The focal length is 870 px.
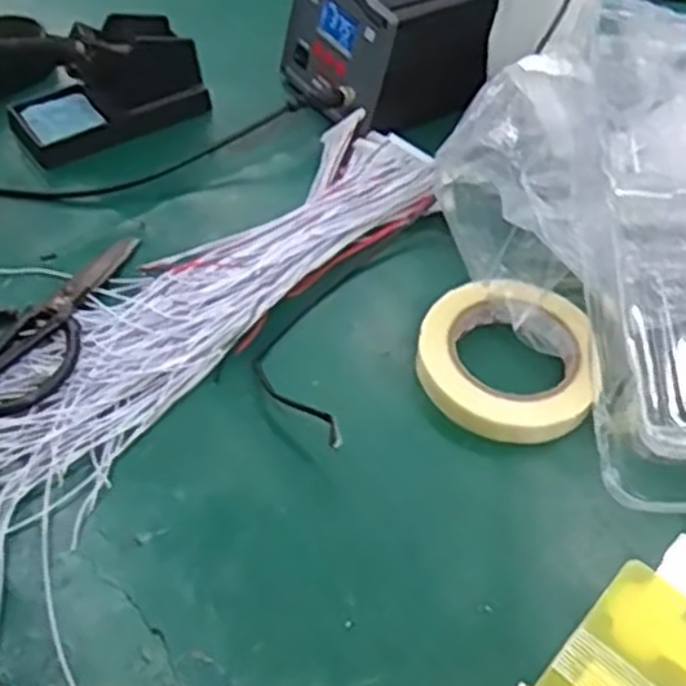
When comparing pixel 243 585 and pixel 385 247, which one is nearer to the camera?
pixel 243 585

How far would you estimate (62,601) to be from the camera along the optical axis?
1.474 feet

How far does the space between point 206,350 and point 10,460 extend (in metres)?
0.13

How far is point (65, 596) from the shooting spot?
1.482 feet

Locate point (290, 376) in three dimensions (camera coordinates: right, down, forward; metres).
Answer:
(-0.034, 0.021, 0.553)

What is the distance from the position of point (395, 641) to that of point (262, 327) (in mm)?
222

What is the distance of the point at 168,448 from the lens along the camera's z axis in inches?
20.36

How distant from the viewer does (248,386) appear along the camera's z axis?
54.9 centimetres

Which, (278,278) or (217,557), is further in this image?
(278,278)

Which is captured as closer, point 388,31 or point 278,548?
point 278,548

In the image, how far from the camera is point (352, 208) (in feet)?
2.05

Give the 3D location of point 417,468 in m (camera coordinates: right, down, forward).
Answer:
(0.045, 0.076, 0.525)

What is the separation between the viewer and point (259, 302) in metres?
0.56

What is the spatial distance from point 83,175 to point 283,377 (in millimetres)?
278

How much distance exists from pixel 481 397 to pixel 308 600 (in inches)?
6.43

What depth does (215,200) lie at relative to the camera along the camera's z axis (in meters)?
0.66

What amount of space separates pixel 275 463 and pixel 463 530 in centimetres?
11.7

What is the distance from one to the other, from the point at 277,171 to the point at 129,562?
0.36m

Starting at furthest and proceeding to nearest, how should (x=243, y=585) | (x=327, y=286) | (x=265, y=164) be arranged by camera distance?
(x=265, y=164), (x=327, y=286), (x=243, y=585)

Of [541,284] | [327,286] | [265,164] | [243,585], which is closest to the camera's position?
[243,585]

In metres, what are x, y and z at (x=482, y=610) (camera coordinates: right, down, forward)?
(0.074, 0.142, 0.460)

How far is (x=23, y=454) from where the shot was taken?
1.626 feet

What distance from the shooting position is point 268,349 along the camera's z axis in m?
0.57
